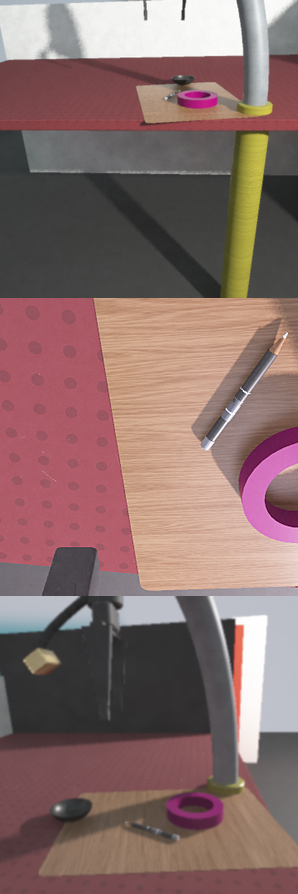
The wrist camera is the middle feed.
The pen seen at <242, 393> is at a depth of 12.0 inches.
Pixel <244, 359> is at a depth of 11.7 inches.
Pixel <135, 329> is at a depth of 11.5 inches.
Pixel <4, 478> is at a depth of 14.8 inches.
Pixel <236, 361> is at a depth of 11.8 inches.
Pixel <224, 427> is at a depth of 12.7 inches.
